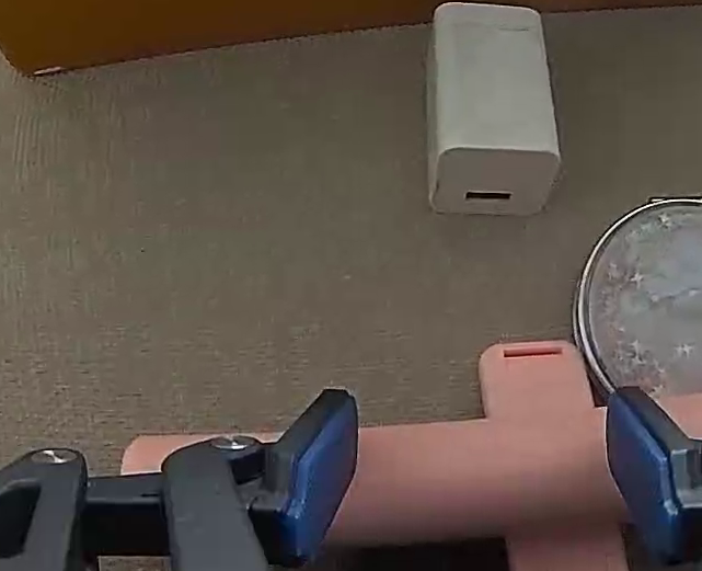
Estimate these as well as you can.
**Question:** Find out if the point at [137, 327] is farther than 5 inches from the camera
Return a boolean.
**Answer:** true

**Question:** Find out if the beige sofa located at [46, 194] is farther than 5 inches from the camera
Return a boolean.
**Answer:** true

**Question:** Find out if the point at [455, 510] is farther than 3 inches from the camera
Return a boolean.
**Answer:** true

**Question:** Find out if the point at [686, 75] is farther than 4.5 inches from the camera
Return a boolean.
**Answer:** true

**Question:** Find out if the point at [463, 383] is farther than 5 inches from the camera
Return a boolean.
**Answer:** true

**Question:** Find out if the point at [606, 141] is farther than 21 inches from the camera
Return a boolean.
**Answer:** false

